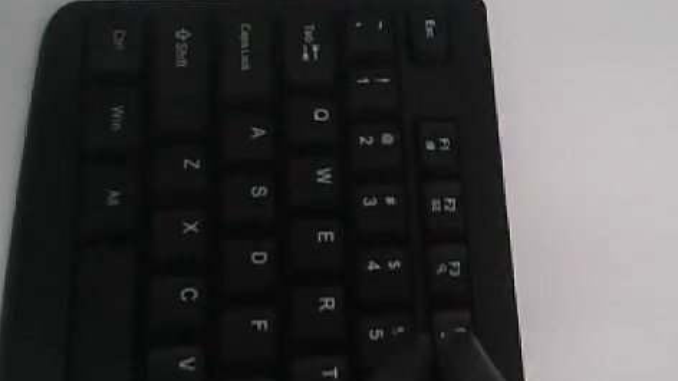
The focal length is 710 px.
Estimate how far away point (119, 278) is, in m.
0.202
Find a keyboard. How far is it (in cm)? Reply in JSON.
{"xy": [253, 268], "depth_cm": 20.5}
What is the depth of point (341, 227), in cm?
21.1
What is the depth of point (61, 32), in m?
0.224
